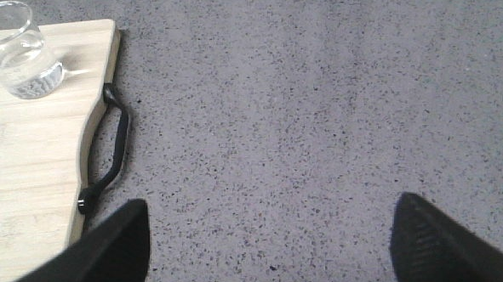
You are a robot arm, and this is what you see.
Camera-to-black strap handle range? Round it.
Looks like 11 in.
Compared with the jaws, is the black strap handle on the left or the right?
Confirmed: left.
